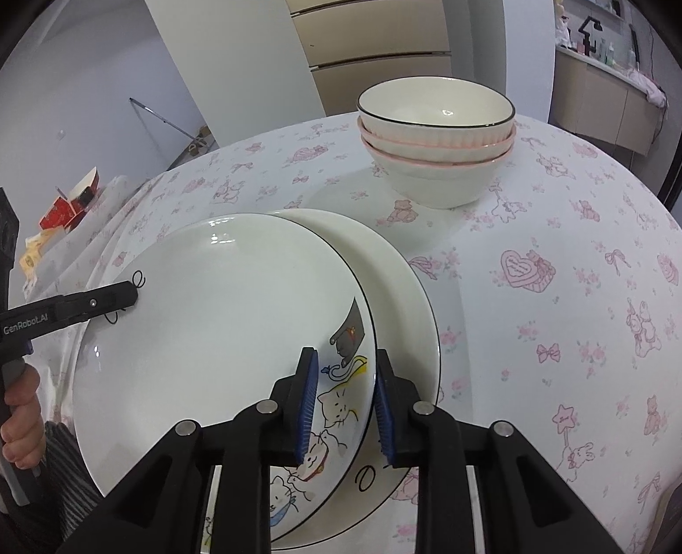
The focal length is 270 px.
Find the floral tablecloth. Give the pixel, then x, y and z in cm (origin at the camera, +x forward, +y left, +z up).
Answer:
(561, 344), at (12.1, -13.6, -4.0)

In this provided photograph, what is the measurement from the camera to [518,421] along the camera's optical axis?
10.6 cm

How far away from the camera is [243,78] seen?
47.18 inches

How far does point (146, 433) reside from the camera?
5.02 inches

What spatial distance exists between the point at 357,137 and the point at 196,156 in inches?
115.83

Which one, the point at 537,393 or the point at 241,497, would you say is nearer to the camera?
the point at 241,497

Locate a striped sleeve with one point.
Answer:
[64,468]

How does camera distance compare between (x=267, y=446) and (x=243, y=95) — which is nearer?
(x=267, y=446)

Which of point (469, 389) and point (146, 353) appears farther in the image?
point (146, 353)

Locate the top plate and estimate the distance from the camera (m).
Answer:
(218, 327), 0.165 m

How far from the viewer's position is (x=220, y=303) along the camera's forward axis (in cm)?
17.0

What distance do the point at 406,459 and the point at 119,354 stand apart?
0.204 m

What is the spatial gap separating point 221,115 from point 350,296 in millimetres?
1856

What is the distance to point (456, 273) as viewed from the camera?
0.555ft

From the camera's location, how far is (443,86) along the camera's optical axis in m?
0.178

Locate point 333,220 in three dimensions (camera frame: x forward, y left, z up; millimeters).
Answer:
(155, 4, 33)

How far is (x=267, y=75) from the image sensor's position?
1191mm

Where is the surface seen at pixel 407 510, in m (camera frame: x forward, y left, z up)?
(0.094, -0.034, -0.117)

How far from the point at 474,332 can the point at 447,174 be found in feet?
0.318

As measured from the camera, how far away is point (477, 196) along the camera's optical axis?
17.9cm
